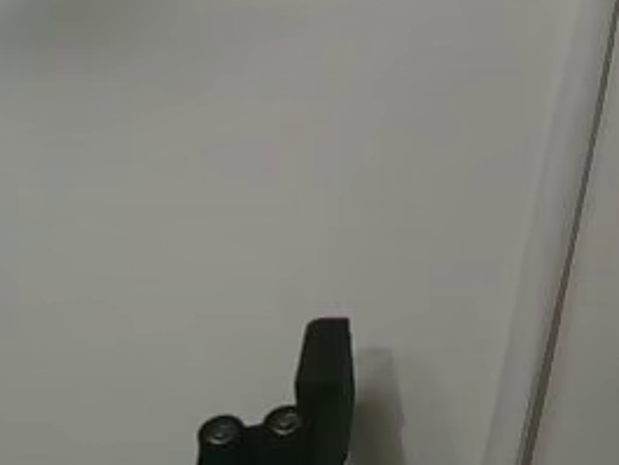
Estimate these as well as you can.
the spot at pixel [412, 283] ↔ the straw at [582, 141] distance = 5.2 cm
measured distance the spot at pixel [480, 377] to the spot at pixel [211, 244] = 6.7 cm
the spot at pixel [615, 428] distance from the spot at pixel [82, 183] = 13.3 cm
depth difference (the straw at [582, 141] farther than the spot at pixel [615, 428]) = 3.0 cm
estimated depth of the spot at pixel [262, 227] = 21.1 cm
Distance (the spot at pixel [262, 227], the spot at pixel [272, 384]) = 3.7 cm
the spot at pixel [480, 377] camera distance = 18.5 cm
measured depth of the spot at pixel [412, 283] = 19.7 cm
